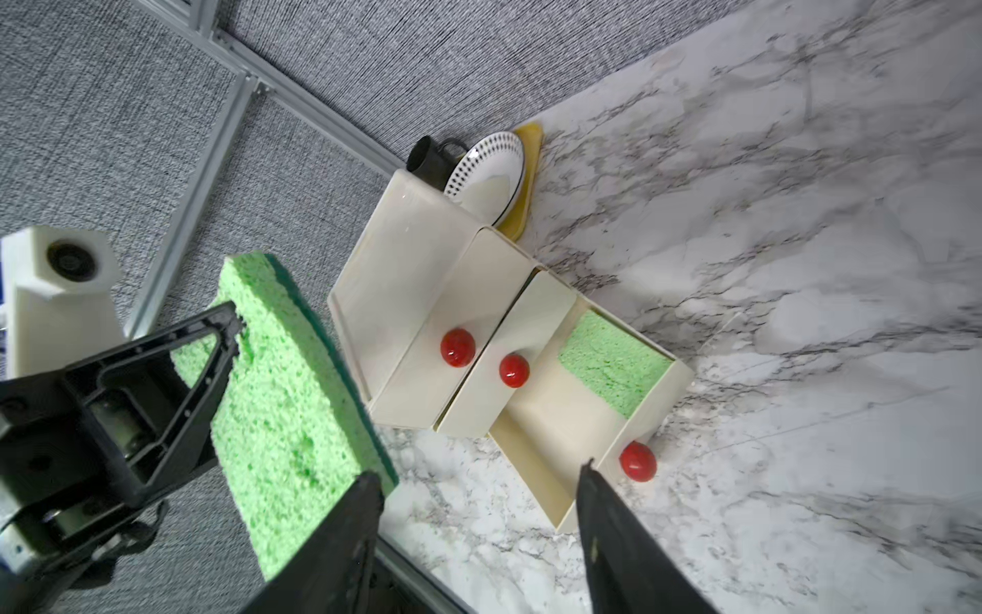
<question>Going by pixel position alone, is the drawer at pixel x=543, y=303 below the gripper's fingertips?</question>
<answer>no</answer>
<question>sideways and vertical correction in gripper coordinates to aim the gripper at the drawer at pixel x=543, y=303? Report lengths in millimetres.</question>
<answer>right by 60 / down by 64</answer>
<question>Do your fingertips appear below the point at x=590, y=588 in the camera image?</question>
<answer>no</answer>
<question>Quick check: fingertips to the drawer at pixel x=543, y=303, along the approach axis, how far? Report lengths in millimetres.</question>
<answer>231</answer>
